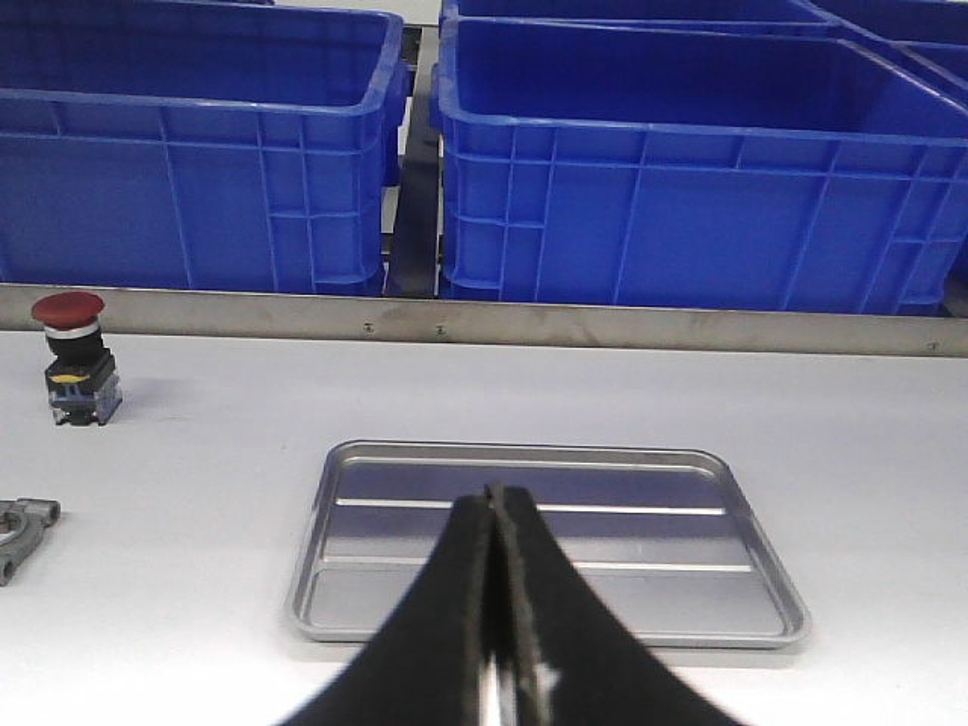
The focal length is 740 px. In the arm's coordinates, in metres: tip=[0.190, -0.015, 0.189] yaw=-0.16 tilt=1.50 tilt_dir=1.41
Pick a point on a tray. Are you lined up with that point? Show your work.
Tray: at (657, 525)
Where the gripper would land, going straight down: below the picture
Offset right in the picture ≈ 0.094 m
Offset up in the picture ≈ 0.237 m
Picture right, in the arm's axes = (cos(yaw), sin(yaw)) = (cos(-0.16), sin(-0.16)) = (0.987, -0.159)
Picture up, in the arm's axes = (-sin(yaw), cos(yaw)) = (0.159, 0.987)
Move = offset right * picture right + offset up * picture up = 0.094 * (0.987, -0.159) + 0.237 * (0.159, 0.987) = (0.130, 0.219) m
Target = tip + move = (0.190, -0.015) + (0.130, 0.219) = (0.320, 0.204) m
Distance to move = sqrt(0.130^2 + 0.219^2) = 0.255 m
Lined up (within 0.02 m)? 0.255 >= 0.02, so no
